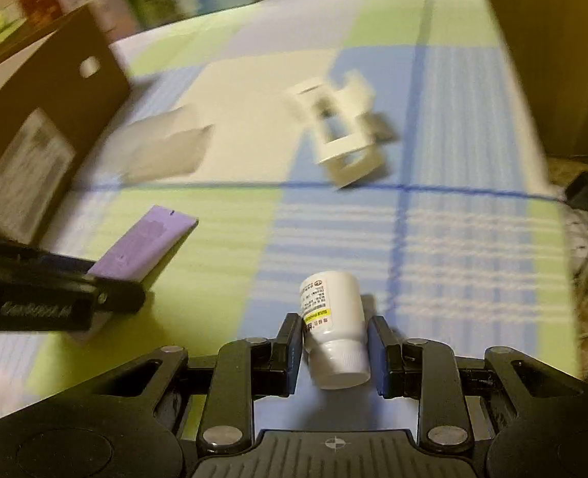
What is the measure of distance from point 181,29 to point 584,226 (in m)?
0.65

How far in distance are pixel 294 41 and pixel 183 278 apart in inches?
10.59

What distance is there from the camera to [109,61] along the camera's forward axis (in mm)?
345

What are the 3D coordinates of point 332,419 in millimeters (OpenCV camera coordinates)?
(15, 80, 156)

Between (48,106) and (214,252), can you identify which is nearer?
(214,252)

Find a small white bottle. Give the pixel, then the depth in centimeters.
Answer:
(333, 314), 13.6 centimeters

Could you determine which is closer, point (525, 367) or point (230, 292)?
point (525, 367)

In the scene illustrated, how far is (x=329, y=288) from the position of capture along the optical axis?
0.14 meters

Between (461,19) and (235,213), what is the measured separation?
0.30 meters

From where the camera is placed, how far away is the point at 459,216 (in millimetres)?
197

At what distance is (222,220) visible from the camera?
240mm

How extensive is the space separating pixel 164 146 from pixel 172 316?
0.16 m

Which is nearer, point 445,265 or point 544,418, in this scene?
point 544,418

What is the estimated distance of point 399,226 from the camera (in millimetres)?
203

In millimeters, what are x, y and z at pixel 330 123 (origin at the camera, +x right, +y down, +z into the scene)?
(22, -72, 232)

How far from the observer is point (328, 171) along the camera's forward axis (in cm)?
21.7

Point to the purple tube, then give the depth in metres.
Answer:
(146, 242), 0.234 metres

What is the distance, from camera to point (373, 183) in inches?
8.86

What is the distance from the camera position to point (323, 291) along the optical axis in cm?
14.3
